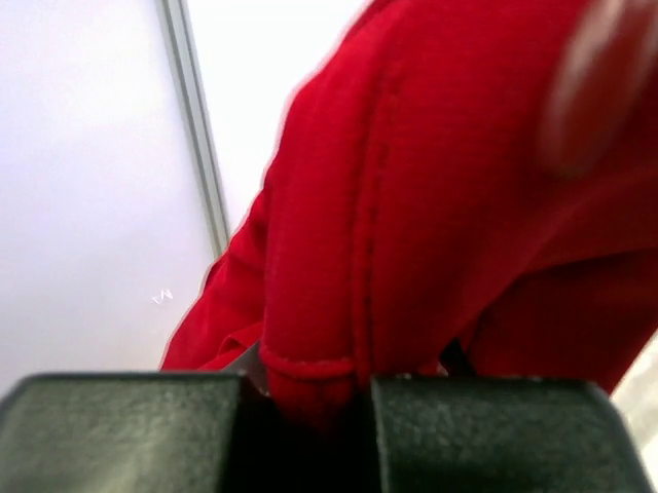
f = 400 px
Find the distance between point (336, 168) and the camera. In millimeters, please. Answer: 62 mm
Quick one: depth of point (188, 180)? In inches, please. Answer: 26.1 in
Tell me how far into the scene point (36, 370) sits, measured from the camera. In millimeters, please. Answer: 424 mm
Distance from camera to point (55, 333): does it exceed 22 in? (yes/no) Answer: no
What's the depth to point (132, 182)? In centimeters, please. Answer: 53.7 cm
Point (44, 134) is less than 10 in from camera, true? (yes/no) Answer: no
